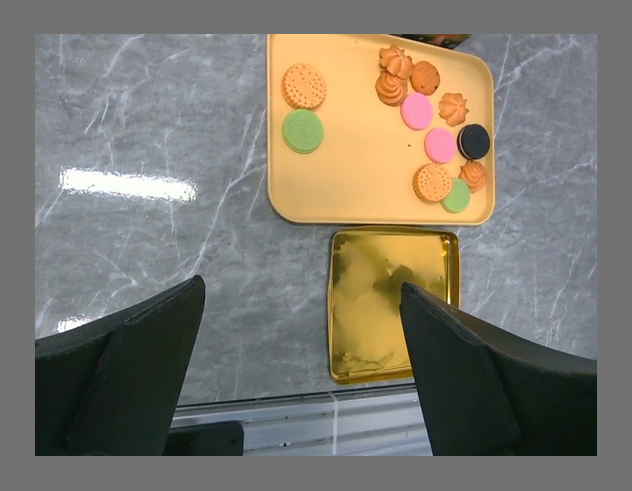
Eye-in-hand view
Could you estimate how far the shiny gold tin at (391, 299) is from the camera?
~41.1 cm
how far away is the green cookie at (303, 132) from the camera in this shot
~36.3 cm
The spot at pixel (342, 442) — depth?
~39.1 cm
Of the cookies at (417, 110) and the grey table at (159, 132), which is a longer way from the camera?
The cookies
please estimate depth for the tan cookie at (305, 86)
~36.1 cm
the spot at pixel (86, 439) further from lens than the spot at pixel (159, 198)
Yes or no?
No
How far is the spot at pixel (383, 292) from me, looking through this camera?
~40.8 cm
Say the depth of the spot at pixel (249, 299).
~35.5 cm
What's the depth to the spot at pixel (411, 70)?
~40.1 cm
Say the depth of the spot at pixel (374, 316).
~40.3 cm
